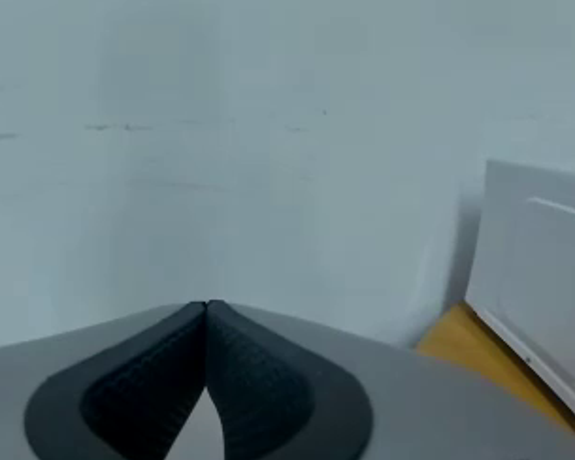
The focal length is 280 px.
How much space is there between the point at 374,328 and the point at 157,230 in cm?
44.3

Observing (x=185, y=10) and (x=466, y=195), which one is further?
(x=466, y=195)

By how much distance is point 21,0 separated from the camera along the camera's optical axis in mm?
289

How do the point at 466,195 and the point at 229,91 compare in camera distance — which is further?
the point at 466,195

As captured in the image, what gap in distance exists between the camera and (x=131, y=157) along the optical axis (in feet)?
1.390

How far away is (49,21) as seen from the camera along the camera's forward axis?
0.318 m

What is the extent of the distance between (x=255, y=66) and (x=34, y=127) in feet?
1.467

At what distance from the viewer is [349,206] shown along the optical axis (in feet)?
1.565

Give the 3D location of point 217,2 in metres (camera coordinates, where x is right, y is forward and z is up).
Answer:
(-0.096, 0.351, 0.358)

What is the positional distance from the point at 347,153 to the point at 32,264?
2.252 feet

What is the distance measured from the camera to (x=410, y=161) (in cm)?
46.0

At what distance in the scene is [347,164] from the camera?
455 millimetres

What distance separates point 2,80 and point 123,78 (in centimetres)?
30.9

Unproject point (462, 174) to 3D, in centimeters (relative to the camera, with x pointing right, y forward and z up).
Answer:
(30.7, 47.4, 8.4)

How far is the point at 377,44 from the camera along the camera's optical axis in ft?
1.293

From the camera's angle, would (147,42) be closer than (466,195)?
Yes

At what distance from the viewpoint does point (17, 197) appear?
43.0 cm

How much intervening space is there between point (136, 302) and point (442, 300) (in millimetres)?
589

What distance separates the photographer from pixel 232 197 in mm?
459

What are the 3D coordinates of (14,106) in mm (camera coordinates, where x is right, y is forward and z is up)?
(-541, 366, 228)

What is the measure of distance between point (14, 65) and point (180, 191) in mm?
452
